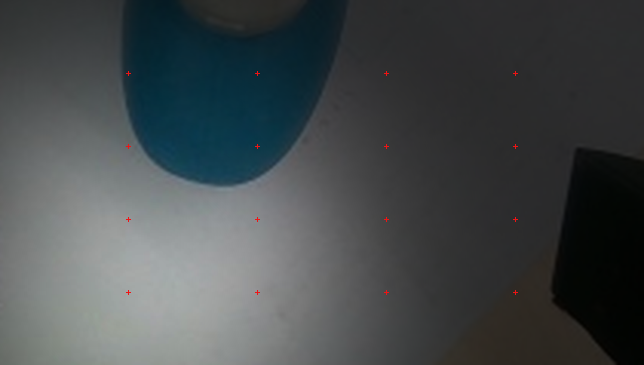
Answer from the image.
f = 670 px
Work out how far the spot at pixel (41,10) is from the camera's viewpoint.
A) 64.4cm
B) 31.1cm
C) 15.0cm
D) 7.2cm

B

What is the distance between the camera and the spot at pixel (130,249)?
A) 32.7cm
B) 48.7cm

A

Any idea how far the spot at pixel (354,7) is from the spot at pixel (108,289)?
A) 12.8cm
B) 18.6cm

B

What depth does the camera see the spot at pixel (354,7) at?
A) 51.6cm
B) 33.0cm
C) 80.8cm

B

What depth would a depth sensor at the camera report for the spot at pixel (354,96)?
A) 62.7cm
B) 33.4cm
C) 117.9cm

B

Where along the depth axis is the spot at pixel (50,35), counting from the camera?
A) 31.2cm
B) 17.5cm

A

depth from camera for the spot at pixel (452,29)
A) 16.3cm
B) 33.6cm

B

